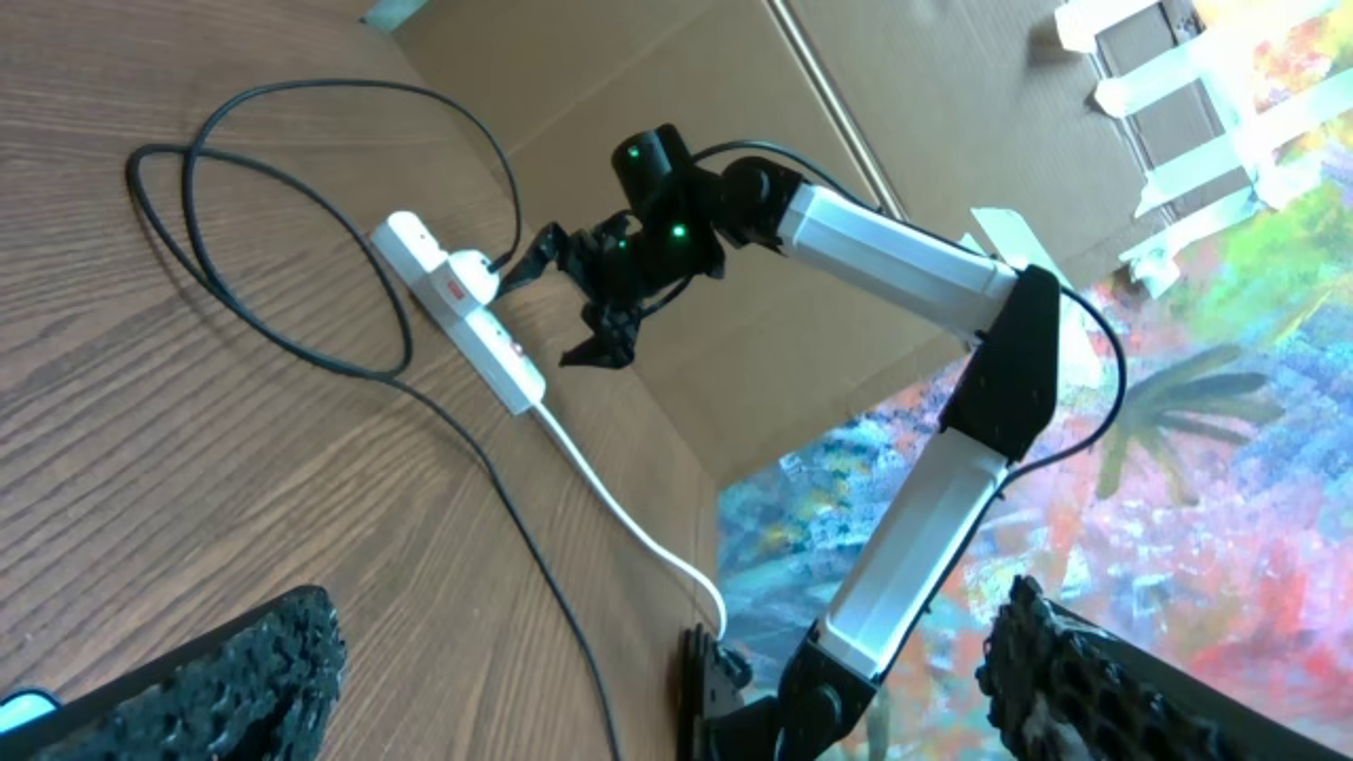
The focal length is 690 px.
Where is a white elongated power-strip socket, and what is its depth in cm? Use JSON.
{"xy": [449, 277], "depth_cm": 57.7}
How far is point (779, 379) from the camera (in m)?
1.03
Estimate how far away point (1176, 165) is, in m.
0.90
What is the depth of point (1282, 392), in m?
1.00
